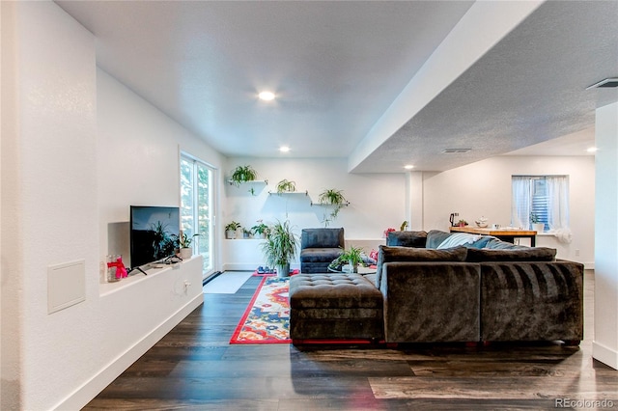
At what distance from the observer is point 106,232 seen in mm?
2426

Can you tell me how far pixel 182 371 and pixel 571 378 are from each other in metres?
2.87

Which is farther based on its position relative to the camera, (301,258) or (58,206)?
(301,258)

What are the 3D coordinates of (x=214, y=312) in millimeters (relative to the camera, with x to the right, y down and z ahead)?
(-1133, 1284, 3551)

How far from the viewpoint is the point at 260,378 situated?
215 centimetres

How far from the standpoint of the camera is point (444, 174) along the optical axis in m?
6.22

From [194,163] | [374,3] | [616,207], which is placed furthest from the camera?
[194,163]

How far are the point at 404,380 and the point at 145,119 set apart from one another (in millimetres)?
3326

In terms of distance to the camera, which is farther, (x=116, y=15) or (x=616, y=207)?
(x=616, y=207)

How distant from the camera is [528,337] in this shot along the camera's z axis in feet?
8.67

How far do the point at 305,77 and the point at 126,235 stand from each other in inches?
83.4

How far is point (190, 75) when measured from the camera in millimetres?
2436

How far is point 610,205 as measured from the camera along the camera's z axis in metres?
2.36

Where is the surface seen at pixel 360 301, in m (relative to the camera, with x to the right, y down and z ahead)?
(0.47, 0.87, 2.68)

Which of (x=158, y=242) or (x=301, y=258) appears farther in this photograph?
(x=301, y=258)

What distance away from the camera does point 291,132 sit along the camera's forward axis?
4.22 meters

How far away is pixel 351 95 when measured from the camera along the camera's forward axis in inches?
111

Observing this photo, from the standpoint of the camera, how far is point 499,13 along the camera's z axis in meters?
1.38

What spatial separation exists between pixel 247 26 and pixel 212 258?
187 inches

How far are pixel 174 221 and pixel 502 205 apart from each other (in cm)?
631

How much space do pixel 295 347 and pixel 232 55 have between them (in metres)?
2.44

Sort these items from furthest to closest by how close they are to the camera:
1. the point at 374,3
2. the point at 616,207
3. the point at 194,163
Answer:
the point at 194,163, the point at 616,207, the point at 374,3

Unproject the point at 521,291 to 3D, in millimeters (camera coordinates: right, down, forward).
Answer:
(1899, 771, 2631)
